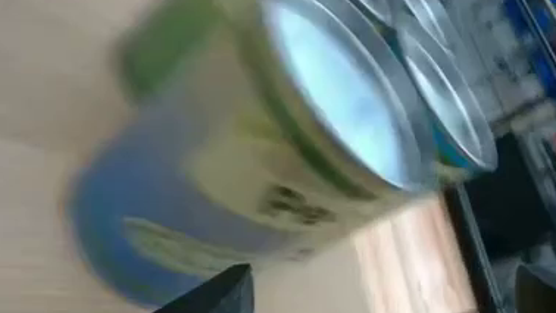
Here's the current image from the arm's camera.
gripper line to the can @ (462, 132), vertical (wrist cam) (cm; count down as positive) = -1.5
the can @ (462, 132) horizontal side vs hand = right
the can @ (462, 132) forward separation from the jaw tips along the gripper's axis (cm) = 8.6
